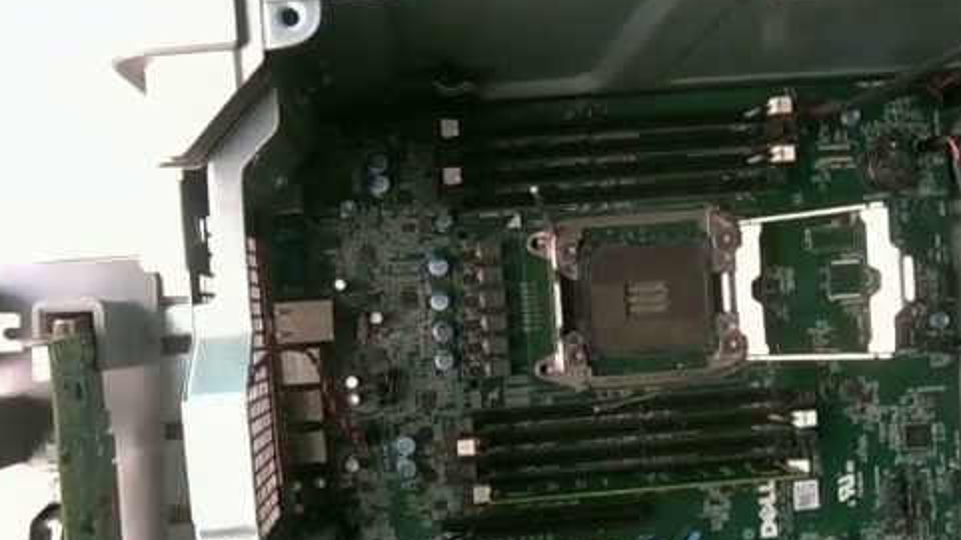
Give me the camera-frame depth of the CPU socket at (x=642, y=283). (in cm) approx. 35.0 centimeters
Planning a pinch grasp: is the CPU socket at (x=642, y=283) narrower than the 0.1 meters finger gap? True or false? true
